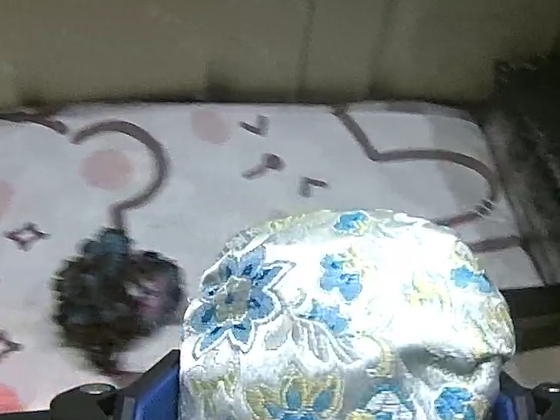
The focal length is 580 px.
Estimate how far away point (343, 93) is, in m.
0.57
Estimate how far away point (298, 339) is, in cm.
11.3
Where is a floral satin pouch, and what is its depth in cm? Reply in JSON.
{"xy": [345, 345], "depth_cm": 11.0}
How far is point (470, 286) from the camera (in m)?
0.12
